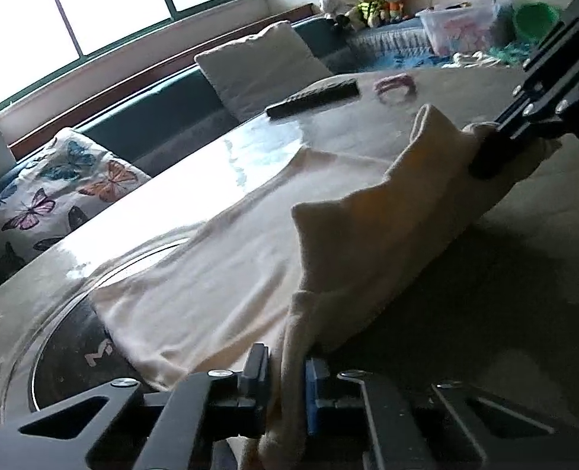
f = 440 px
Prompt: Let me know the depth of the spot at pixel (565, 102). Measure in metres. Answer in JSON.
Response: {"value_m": 0.154}

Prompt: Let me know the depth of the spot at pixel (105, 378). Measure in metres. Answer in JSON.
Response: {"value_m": 0.287}

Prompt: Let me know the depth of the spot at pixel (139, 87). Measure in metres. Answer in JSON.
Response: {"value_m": 2.203}

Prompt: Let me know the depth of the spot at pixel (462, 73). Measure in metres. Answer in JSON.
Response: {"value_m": 0.597}

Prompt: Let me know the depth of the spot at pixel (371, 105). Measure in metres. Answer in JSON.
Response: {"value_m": 0.603}

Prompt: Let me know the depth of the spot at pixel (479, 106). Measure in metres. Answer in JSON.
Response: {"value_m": 0.462}

